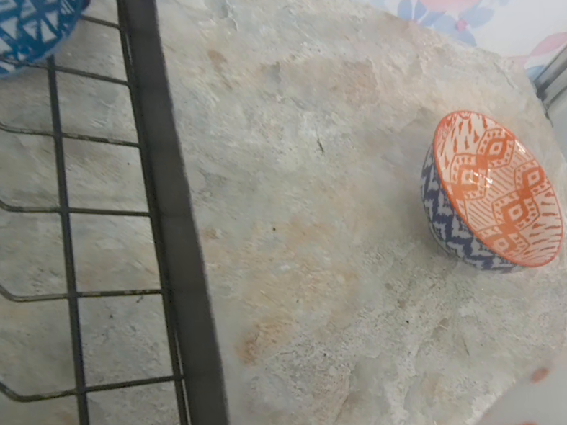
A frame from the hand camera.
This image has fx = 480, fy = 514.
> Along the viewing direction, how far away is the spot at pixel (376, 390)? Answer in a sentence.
It's roughly 0.262 m from the lens.
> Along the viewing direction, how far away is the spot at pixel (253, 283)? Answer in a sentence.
It's roughly 0.271 m from the lens.
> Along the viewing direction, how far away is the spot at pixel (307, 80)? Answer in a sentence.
It's roughly 0.372 m from the lens.
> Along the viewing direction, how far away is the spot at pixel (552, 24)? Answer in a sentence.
It's roughly 0.518 m from the lens.
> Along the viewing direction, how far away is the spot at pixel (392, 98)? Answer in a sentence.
It's roughly 0.405 m from the lens.
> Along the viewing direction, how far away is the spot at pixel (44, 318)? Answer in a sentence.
It's roughly 0.228 m from the lens.
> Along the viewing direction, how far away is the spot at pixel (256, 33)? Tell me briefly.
About 0.376 m.
